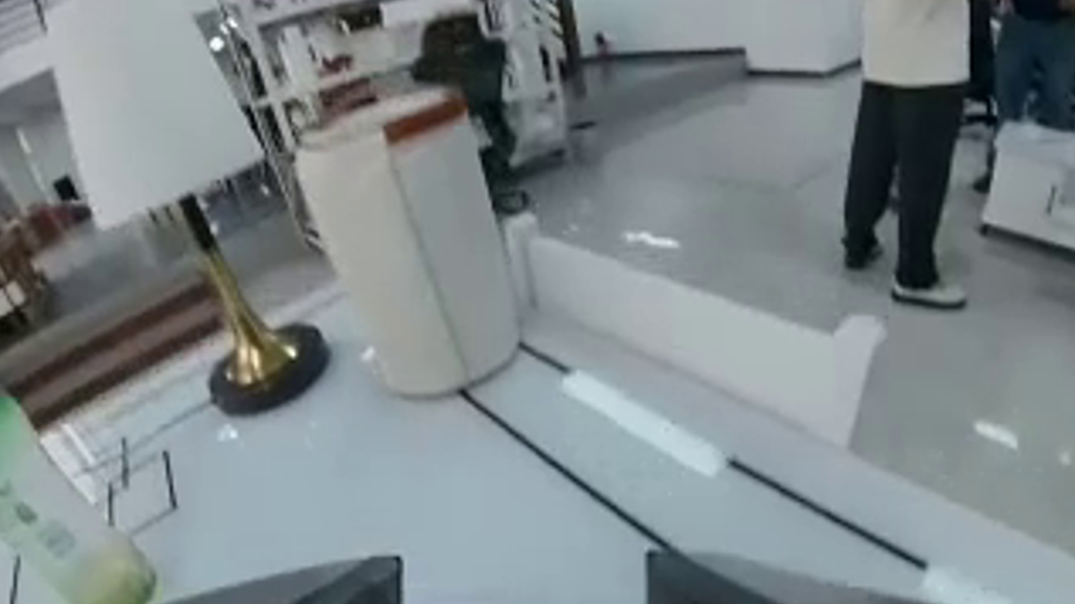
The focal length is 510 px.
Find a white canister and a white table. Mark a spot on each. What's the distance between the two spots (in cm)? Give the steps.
White canister: at (418, 246), depth ≈ 36.0 cm
White table: at (272, 486), depth ≈ 36.9 cm
Gap across the image ≈ 22.1 cm
Depth gap = 36.9 − 36.0 = 0.9 cm
Total distance = √(gap across the image² + depth gap²) = √(22.1² + 0.9²) = 22.1 cm
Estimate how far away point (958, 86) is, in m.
1.191
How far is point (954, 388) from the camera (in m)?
1.269
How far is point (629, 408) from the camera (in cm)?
37.1
